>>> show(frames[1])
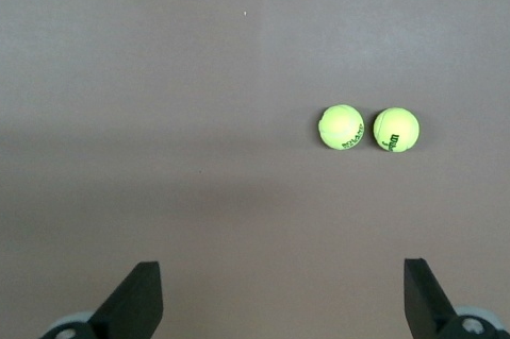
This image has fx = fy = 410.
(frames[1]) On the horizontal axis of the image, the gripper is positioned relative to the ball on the left.
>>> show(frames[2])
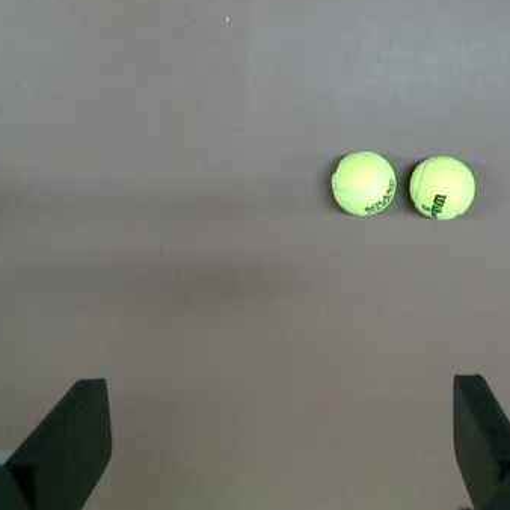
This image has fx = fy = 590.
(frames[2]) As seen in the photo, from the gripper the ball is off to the right.
